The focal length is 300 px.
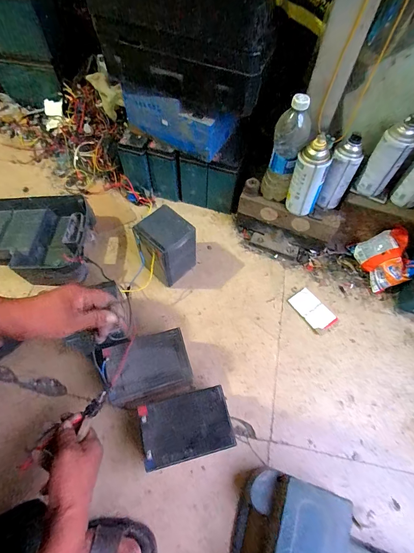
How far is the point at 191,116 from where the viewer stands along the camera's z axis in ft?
2.038

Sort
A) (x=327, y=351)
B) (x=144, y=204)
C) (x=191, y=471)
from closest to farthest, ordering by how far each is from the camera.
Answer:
(x=191, y=471) → (x=327, y=351) → (x=144, y=204)

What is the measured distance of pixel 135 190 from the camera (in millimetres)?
833

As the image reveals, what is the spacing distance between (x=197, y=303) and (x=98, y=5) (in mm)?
588

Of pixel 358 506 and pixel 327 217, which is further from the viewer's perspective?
pixel 327 217

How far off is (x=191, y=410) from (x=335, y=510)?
0.857 feet

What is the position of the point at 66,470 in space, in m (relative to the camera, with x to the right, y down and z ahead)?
(-0.186, 0.257, 0.391)

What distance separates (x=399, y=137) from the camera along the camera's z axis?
21.87 inches

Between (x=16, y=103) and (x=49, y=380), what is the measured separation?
0.934 m

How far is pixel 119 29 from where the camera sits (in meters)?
0.531

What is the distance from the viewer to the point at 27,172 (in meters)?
0.887

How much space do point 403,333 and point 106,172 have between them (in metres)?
0.888

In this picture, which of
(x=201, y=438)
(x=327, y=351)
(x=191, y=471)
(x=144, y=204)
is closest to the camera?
(x=201, y=438)

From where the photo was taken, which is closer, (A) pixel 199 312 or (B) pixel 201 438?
(B) pixel 201 438

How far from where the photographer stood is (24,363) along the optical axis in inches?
24.38

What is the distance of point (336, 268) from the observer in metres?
0.758

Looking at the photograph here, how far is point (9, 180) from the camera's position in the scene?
86.8 centimetres

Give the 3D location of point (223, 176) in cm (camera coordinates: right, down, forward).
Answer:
(4.2, -25.0, 73.8)

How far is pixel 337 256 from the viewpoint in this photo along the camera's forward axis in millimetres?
772

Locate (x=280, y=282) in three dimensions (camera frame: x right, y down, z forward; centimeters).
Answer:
(18.5, 1.5, 73.9)

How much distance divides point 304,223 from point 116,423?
590 millimetres

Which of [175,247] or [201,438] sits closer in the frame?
[201,438]

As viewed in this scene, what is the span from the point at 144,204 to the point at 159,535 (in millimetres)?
718
